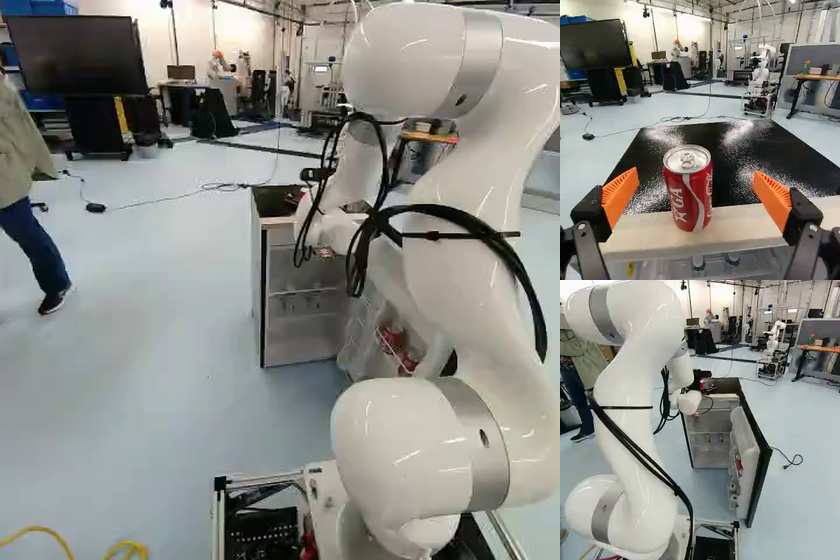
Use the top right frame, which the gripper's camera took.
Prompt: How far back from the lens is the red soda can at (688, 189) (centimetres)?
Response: 15.3 centimetres

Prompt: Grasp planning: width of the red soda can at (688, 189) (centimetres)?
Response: 5.2 centimetres

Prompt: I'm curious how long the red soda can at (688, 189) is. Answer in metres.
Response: 0.114 metres

